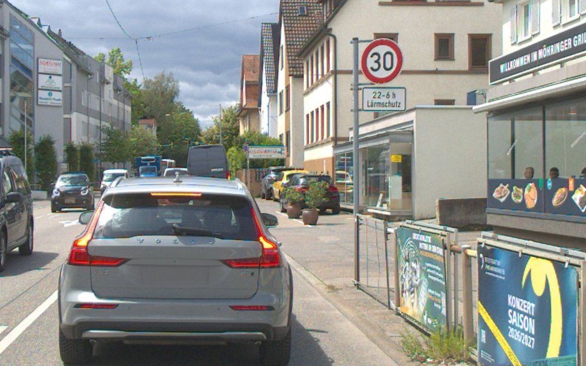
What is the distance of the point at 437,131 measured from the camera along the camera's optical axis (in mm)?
26906

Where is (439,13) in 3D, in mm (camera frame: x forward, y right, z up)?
(42592, 6581, 7317)

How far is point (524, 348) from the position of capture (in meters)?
6.39

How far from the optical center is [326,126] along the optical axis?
4423cm

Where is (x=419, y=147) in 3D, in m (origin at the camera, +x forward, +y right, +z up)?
(26.84, 3.59, 0.95)

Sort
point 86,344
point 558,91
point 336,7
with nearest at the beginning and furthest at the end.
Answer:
point 86,344 → point 558,91 → point 336,7

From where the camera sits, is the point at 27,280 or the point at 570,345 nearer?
the point at 570,345

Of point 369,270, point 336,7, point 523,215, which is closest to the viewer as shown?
point 369,270

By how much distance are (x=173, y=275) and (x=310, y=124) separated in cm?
4331

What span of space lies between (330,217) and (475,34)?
15446mm

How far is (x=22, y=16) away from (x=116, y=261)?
60802 millimetres

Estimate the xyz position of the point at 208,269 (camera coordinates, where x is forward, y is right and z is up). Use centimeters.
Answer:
(662, -61, -59)

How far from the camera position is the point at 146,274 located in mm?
6292

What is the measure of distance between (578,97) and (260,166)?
43.8m

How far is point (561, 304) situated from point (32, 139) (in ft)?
172

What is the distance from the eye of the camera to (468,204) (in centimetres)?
2411

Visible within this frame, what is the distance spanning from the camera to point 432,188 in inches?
1058

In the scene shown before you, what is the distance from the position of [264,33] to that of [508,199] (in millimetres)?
59683

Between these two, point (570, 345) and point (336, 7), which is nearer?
point (570, 345)

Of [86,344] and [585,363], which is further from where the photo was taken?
[86,344]

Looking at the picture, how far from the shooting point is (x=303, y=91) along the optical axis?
57.9 metres

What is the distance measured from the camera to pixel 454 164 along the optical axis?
2693 cm

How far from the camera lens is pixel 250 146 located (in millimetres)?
57988
